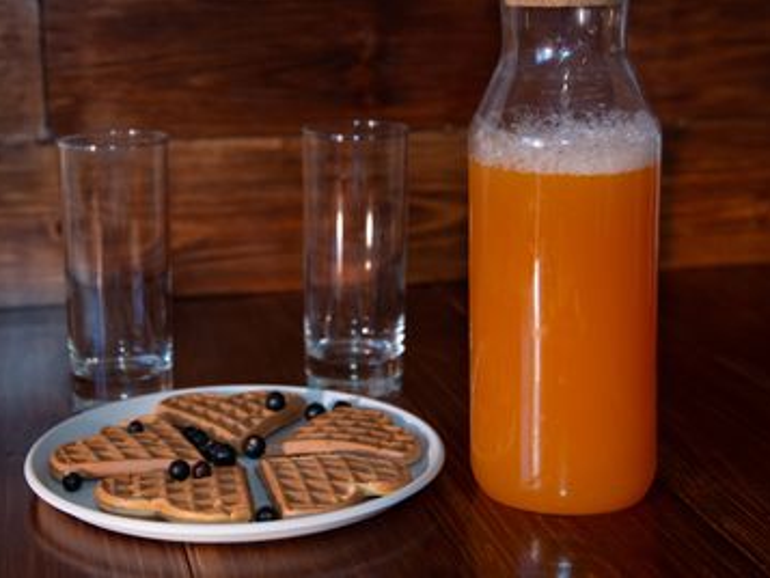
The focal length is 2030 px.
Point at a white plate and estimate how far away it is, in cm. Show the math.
Pixel: (257, 492)
Endpoints: (29, 475), (438, 466)
Apparent size = √((438 - 29)² + (475 - 466)²) = 409 px
True size ≈ 20.2 cm
Depth = focal length · true size / apparent size = 2030 · 20.2 / 409 = 100.3 cm
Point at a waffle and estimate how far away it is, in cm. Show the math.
Pixel: (177, 497)
Endpoints: (93, 494), (249, 497)
Apparent size = √((249 - 93)² + (497 - 494)²) = 156 px
True size ≈ 7.4 cm
Depth = focal length · true size / apparent size = 2030 · 7.4 / 156 = 96.3 cm
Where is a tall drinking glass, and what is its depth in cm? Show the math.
Pixel: (354, 255)
Endpoints: (354, 121), (354, 391)
Apparent size = 391 - 121 = 270 px
True size ≈ 15.6 cm
Depth = focal length · true size / apparent size = 2030 · 15.6 / 270 = 117.3 cm
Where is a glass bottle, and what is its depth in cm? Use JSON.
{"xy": [564, 229], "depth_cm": 96.0}
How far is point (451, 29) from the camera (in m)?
1.445
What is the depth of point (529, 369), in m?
0.979
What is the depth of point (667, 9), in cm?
147.3
